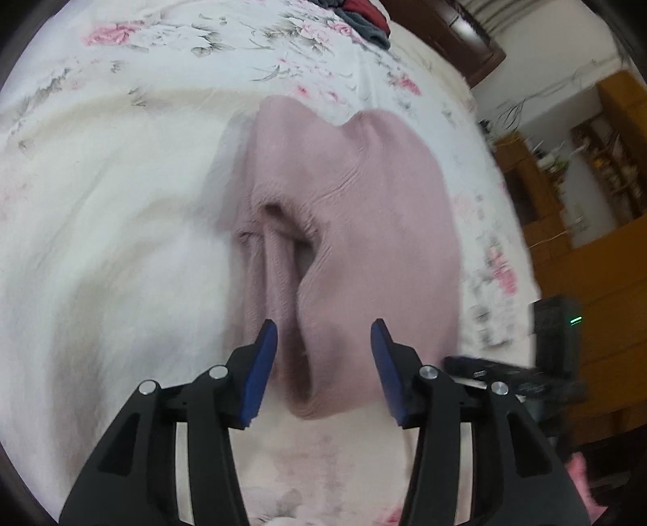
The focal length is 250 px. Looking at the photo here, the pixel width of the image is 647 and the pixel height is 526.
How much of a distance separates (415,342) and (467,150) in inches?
25.68

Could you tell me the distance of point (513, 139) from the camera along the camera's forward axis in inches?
59.59

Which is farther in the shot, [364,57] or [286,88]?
[364,57]

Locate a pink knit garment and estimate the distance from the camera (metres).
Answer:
(364,211), 0.177 metres

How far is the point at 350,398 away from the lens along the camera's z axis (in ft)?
0.461

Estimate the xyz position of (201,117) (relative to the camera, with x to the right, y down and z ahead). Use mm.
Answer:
(-110, -132, 172)

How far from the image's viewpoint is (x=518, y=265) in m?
0.522

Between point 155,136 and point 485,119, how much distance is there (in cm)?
209.1

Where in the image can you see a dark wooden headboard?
(452, 36)

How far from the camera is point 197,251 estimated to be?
0.474ft

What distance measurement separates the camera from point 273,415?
0.428 feet

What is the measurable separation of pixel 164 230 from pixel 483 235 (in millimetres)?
504

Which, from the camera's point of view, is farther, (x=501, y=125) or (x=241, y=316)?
(x=501, y=125)

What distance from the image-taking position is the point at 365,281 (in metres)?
0.161

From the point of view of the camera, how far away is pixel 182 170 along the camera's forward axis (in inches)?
5.98

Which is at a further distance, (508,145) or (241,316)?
(508,145)

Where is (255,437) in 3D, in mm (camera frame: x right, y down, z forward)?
(-41, 102, 118)

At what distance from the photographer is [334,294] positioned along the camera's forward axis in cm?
14.7

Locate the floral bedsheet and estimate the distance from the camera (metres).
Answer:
(121, 202), 0.117 metres

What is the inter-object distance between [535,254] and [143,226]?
2.008 m
